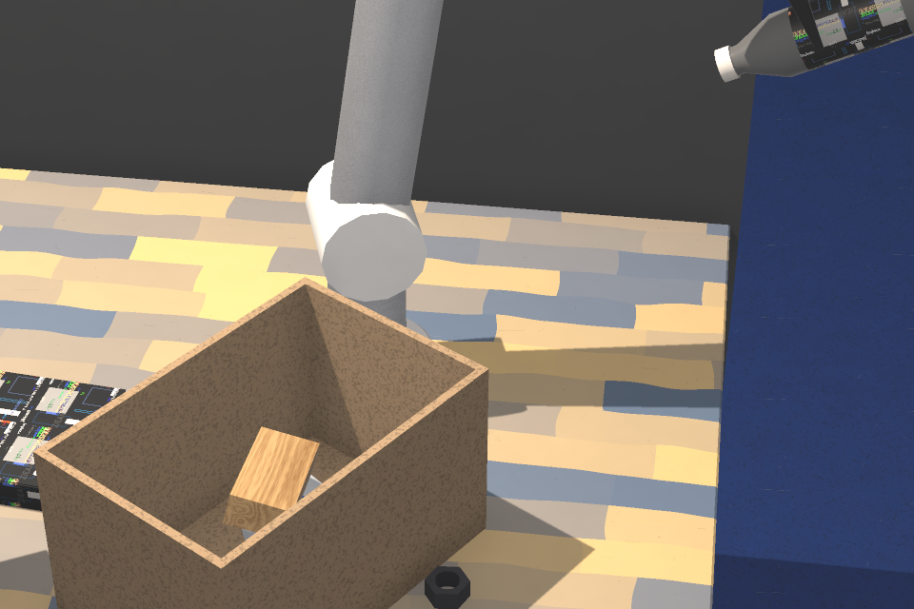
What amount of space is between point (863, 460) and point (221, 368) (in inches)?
67.75

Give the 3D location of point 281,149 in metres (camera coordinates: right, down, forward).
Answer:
(-0.184, -0.162, 2.085)

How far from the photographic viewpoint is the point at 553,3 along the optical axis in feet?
6.374

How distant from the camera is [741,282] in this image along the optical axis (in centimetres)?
352.0

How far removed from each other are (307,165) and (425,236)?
0.504ft

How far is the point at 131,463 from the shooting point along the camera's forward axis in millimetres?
1586

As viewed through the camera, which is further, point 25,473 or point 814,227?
point 814,227

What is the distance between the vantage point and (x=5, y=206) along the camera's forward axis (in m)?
2.087

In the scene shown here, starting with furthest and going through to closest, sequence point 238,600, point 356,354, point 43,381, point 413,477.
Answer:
point 43,381
point 356,354
point 413,477
point 238,600

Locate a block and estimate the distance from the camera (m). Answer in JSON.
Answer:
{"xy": [270, 479], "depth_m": 1.534}

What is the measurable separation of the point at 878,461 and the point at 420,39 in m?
1.717

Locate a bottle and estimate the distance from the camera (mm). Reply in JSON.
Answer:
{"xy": [836, 32], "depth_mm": 1699}

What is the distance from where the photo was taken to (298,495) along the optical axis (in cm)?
152.2

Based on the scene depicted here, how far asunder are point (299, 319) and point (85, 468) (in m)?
0.243

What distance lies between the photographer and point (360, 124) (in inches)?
65.45

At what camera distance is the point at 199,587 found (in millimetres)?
1427

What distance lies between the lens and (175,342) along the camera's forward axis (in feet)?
6.214

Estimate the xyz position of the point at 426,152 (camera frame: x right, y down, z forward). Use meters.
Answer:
(-0.032, -0.158, 2.062)

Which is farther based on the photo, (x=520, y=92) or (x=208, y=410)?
(x=520, y=92)
